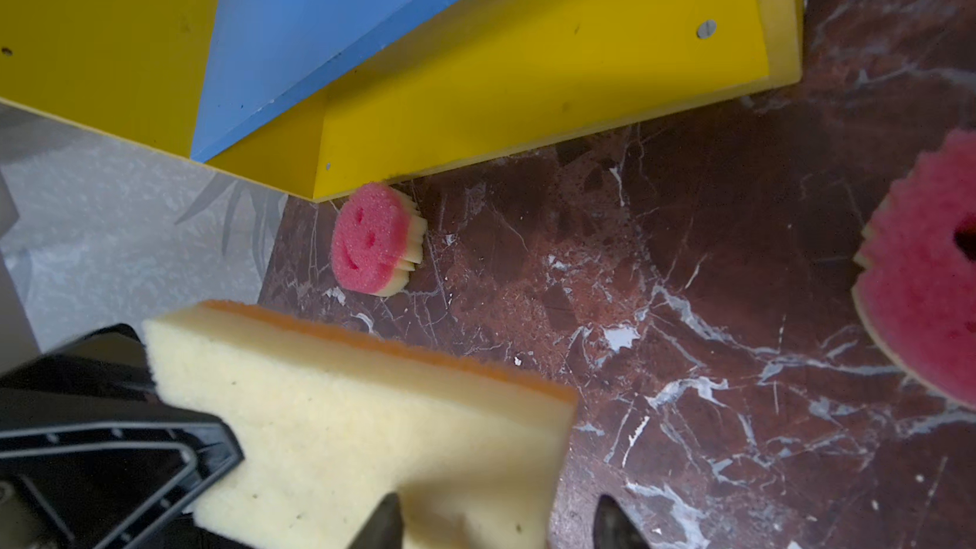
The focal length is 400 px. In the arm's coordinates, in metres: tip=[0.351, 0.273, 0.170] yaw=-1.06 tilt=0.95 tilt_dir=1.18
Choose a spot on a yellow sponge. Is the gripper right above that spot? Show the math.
Yellow sponge: at (356, 417)
Spot straight below the gripper: (502, 506)
Gap right in the image ≈ -0.025 m
Gap up in the image ≈ 0.020 m
Image right, in the arm's axes = (cos(yaw), sin(yaw)) = (cos(-1.06), sin(-1.06)) = (0.489, -0.872)
Image up, in the arm's axes = (-sin(yaw), cos(yaw)) = (0.872, 0.489)
Move = gap right × image right + gap up × image up = -0.025 × (0.489, -0.872) + 0.020 × (0.872, 0.489) = (0.005, 0.032) m
Target = tip + move = (0.351, 0.273) + (0.005, 0.032) = (0.356, 0.305) m
Distance to move = √(0.005² + 0.032²) = 0.032 m
Lined up (within 0.02 m)? 0.032 ≥ 0.02, so no
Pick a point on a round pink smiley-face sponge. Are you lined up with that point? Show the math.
Round pink smiley-face sponge: at (380, 226)
Spot straight below the gripper: (502, 506)
Gap right in the image ≈ -0.228 m
Gap up in the image ≈ 0.158 m
Image right, in the arm's axes = (cos(yaw), sin(yaw)) = (cos(-1.06), sin(-1.06)) = (0.489, -0.872)
Image up, in the arm's axes = (-sin(yaw), cos(yaw)) = (0.872, 0.489)
Move = gap right × image right + gap up × image up = -0.228 × (0.489, -0.872) + 0.158 × (0.872, 0.489) = (0.026, 0.276) m
Target = tip + move = (0.351, 0.273) + (0.026, 0.276) = (0.377, 0.549) m
Distance to move = √(0.026² + 0.276²) = 0.277 m
Lined up (within 0.02 m)? 0.277 ≥ 0.02, so no
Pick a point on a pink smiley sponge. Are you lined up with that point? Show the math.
Pink smiley sponge: at (962, 285)
Spot straight below the gripper: (502, 506)
Gap right in the image ≈ 0.104 m
Gap up in the image ≈ 0.056 m
Image right, in the arm's axes = (cos(yaw), sin(yaw)) = (cos(-1.06), sin(-1.06)) = (0.489, -0.872)
Image up, in the arm's axes = (-sin(yaw), cos(yaw)) = (0.872, 0.489)
Move = gap right × image right + gap up × image up = 0.104 × (0.489, -0.872) + 0.056 × (0.872, 0.489) = (0.100, -0.063) m
Target = tip + move = (0.351, 0.273) + (0.100, -0.063) = (0.451, 0.210) m
Distance to move = √(0.100² + (-0.063)²) = 0.118 m
Lined up (within 0.02 m)? 0.118 ≥ 0.02, so no
